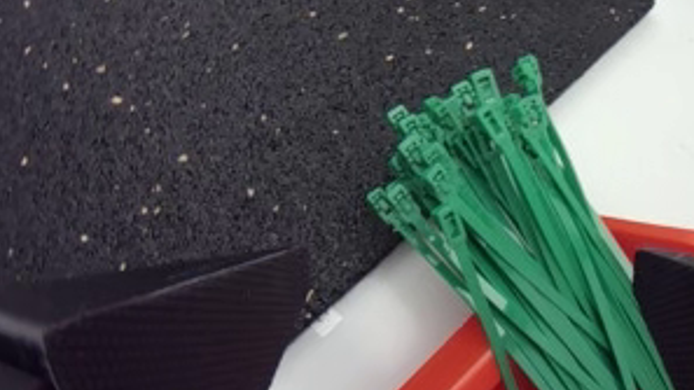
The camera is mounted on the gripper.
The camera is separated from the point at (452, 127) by 0.207 metres.
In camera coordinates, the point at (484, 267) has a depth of 0.201 metres.
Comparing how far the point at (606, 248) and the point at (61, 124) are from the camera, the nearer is the point at (606, 248).
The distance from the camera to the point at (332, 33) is 0.306 metres.
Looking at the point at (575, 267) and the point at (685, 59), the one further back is the point at (685, 59).
